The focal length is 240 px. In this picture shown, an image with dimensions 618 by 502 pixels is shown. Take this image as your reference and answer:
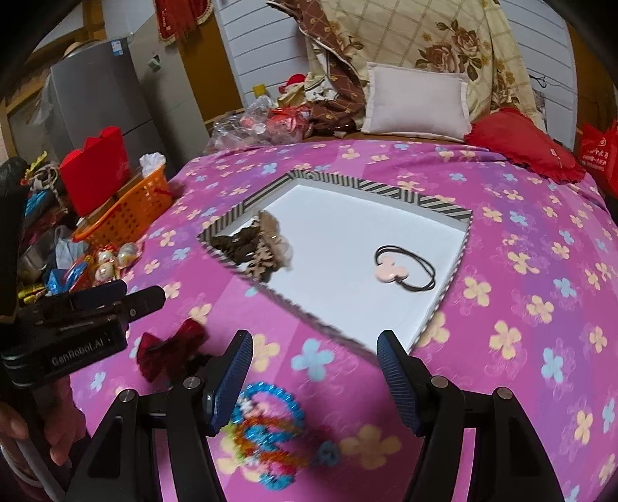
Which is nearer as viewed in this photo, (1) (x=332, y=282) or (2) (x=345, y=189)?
(1) (x=332, y=282)

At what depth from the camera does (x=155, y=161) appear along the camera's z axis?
1.628ft

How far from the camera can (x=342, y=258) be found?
11.28 inches

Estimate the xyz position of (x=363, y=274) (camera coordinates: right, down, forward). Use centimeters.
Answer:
(5.9, 0.0, 26.3)

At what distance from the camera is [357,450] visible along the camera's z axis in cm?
14.4

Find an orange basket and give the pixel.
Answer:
(128,209)

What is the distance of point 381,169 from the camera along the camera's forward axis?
16.18 inches

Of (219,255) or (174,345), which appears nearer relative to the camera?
(174,345)

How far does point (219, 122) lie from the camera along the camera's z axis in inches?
29.31

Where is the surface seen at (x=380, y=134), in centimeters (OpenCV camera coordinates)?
(24.7, -50.0, 72.0)

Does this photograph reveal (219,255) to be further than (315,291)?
Yes

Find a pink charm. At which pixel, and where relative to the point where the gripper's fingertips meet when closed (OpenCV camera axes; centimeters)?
[394, 270], offset (9.0, -4.1, 12.0)

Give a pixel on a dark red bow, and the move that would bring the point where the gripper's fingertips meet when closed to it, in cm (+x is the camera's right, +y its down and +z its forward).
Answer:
(170,351), offset (-15.8, 5.0, 9.4)

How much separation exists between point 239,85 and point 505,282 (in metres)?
1.413

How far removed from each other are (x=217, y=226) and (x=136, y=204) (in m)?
0.334

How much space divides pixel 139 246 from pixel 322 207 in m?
0.398

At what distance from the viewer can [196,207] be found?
1.670 feet

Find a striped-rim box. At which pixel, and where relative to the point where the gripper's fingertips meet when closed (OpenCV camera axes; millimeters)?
(412, 312), offset (98, 1, 87)

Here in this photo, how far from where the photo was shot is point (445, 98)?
1.915 ft

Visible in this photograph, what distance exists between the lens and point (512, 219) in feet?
0.895

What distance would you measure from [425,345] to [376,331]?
48 mm

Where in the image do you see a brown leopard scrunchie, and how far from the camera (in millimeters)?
[247,247], 306 millimeters
